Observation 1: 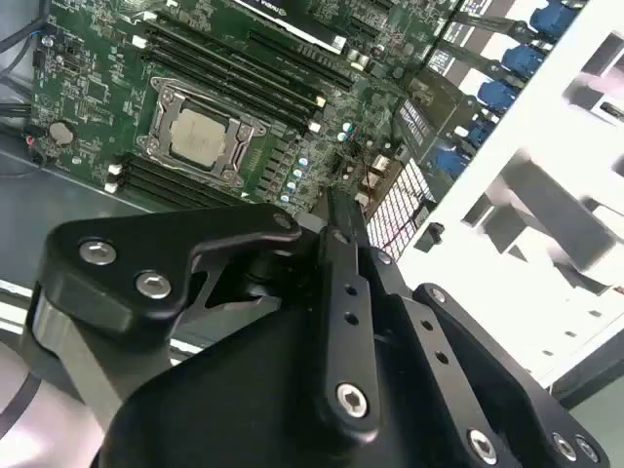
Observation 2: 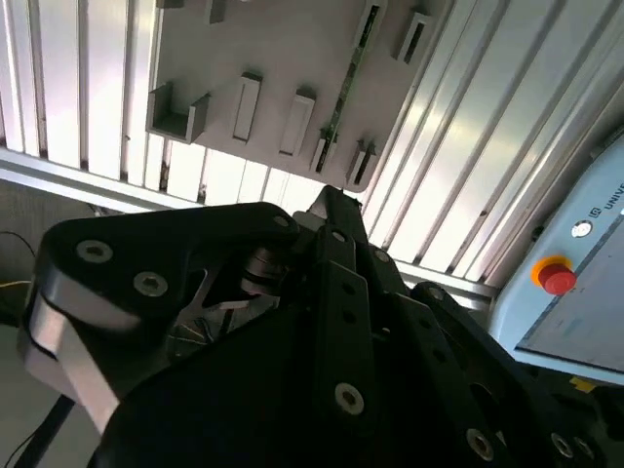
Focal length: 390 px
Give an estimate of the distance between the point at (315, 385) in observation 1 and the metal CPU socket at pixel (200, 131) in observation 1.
approx. 30.7 cm
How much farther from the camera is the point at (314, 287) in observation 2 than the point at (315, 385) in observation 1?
3.2 cm
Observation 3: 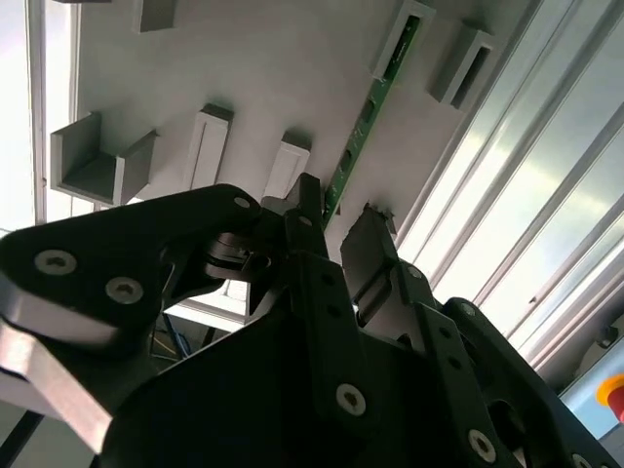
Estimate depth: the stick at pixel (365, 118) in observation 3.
approx. 20.3 cm
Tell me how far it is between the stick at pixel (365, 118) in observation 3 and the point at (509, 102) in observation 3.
approx. 8.3 cm
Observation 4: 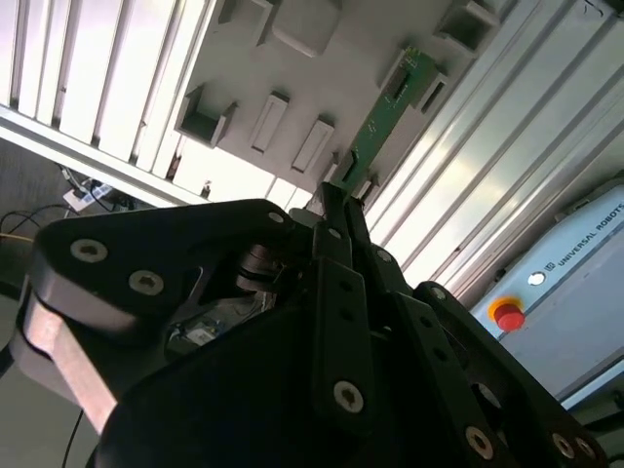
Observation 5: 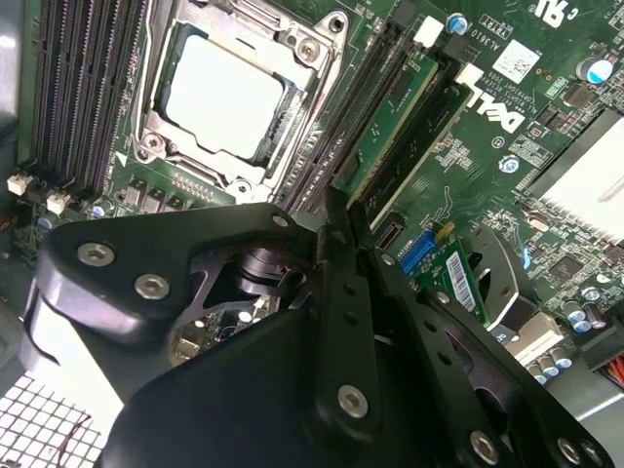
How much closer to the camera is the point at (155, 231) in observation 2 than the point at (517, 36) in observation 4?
23.3 cm
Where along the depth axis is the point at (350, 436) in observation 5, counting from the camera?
approx. 6.0 cm
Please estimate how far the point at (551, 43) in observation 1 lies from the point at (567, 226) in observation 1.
approx. 15.1 cm
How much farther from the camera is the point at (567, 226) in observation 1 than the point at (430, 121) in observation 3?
6.9 cm
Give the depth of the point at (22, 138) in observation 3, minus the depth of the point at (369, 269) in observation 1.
11.6 cm
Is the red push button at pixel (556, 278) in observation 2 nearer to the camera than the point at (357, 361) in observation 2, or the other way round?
the point at (357, 361) in observation 2
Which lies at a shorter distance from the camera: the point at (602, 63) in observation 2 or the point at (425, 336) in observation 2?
the point at (425, 336) in observation 2
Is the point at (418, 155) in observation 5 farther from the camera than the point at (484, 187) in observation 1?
no
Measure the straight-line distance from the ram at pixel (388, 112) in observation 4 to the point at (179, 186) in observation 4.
approx. 30.2 cm
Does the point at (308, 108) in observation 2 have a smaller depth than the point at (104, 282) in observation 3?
no
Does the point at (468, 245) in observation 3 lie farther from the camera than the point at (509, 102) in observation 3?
yes
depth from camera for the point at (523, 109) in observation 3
approx. 21.4 cm
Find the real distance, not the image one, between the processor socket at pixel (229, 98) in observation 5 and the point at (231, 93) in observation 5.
approx. 0.2 cm
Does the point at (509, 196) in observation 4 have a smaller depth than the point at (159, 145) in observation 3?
no
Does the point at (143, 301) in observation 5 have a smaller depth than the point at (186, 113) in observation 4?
yes
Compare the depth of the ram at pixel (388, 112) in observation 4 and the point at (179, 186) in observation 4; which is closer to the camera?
the ram at pixel (388, 112) in observation 4
